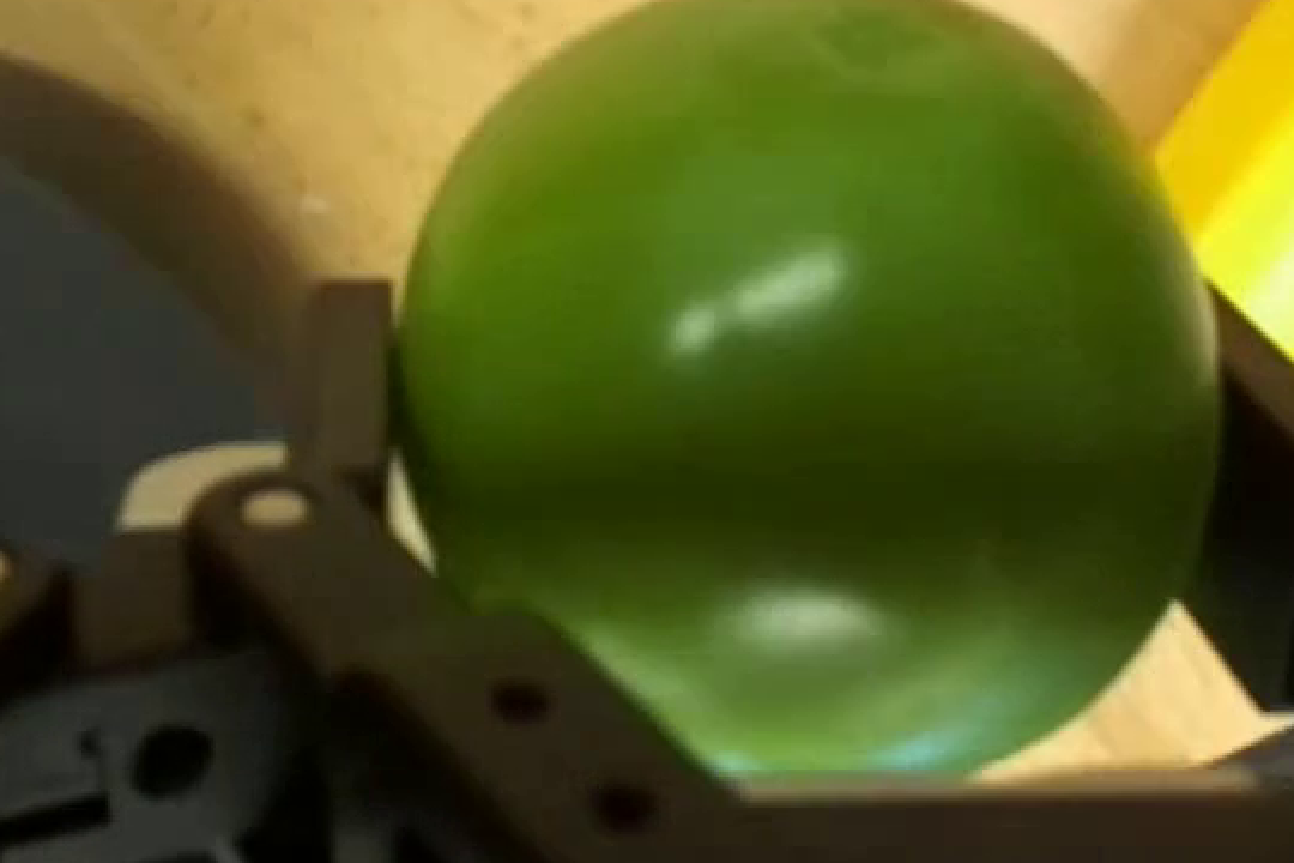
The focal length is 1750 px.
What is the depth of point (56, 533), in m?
0.340
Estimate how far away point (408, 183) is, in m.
0.287
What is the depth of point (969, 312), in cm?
13.0
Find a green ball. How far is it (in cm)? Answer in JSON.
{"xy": [808, 344], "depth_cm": 13.0}
